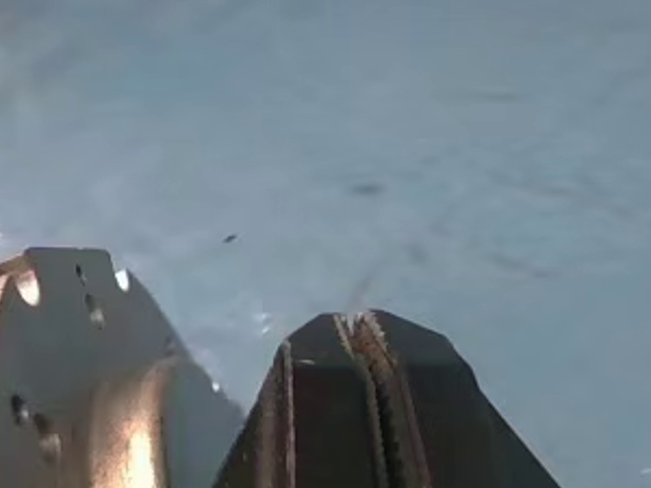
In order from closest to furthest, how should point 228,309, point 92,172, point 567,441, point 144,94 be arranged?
point 567,441 → point 228,309 → point 92,172 → point 144,94

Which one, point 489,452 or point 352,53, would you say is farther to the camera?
point 352,53

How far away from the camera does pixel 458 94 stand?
0.323 meters

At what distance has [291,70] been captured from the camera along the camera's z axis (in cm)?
38.0

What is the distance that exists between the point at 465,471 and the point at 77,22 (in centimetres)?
49.7

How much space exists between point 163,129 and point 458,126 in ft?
0.443

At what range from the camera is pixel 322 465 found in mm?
69

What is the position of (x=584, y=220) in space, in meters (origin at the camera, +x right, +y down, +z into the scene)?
(0.074, -0.007, 0.253)

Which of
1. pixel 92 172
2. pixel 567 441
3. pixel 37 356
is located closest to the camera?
pixel 37 356

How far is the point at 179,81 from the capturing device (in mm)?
404

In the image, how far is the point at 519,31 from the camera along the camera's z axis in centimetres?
34.6

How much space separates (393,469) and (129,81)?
1.240ft

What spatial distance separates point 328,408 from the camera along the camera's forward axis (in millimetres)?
74

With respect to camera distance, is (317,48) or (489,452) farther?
(317,48)

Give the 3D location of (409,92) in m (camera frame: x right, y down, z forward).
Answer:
(0.032, -0.058, 0.335)

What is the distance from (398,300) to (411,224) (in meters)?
0.033

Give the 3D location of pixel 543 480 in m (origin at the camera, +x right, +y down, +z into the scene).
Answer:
(0.018, 0.020, 0.073)

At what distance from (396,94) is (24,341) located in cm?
24.6

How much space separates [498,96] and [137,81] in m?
0.188

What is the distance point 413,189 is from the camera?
287mm

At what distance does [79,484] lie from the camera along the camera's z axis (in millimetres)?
103

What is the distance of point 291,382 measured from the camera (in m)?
0.077

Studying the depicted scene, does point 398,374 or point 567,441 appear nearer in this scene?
point 398,374
